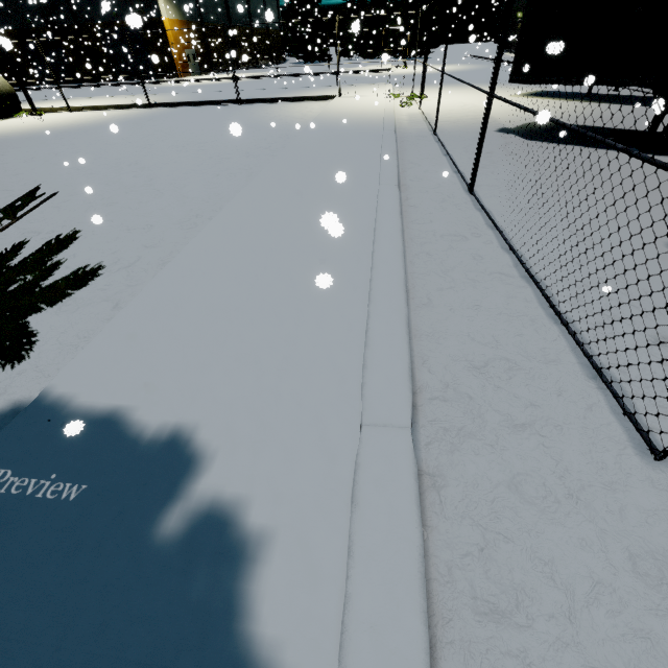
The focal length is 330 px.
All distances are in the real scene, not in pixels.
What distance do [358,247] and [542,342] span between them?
7.52ft

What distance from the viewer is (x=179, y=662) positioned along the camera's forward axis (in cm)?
141

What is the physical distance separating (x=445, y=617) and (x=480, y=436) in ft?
3.50

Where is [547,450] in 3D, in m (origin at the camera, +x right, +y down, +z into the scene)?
(1.40, 0.77, 2.20)

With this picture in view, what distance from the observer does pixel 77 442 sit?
2246 mm

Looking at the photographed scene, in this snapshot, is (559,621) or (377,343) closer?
(559,621)

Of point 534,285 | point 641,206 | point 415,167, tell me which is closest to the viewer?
point 534,285

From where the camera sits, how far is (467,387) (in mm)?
2623

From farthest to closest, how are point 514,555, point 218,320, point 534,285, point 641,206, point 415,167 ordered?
point 415,167
point 641,206
point 534,285
point 218,320
point 514,555

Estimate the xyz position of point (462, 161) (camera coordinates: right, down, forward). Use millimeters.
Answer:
(2878, -3857, 7457)

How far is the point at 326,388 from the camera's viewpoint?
2.49 metres

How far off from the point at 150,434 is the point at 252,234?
3169 mm

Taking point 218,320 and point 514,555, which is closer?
point 514,555

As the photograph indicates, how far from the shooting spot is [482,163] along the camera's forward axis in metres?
7.27

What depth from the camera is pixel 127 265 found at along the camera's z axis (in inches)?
175

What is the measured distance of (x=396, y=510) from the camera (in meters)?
1.79

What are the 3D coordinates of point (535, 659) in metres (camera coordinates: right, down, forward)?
(0.89, 1.43, 1.46)

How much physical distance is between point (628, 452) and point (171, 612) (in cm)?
278

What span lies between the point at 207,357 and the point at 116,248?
326 centimetres

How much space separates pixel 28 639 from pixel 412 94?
63.4 feet

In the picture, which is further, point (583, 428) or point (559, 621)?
point (583, 428)

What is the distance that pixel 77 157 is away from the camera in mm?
9742

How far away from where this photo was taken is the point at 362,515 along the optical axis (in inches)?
70.1
